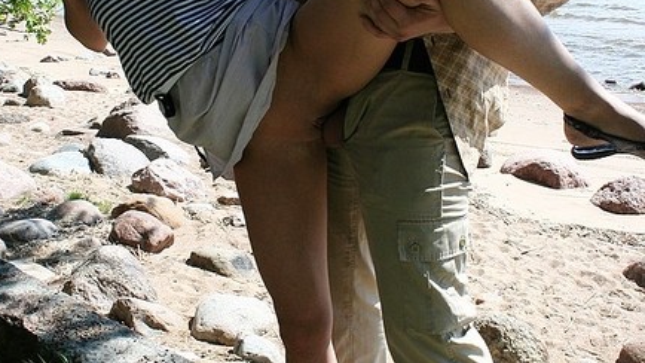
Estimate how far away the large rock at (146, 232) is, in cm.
555.1
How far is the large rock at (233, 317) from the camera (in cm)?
462.5
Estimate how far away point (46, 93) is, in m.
9.977
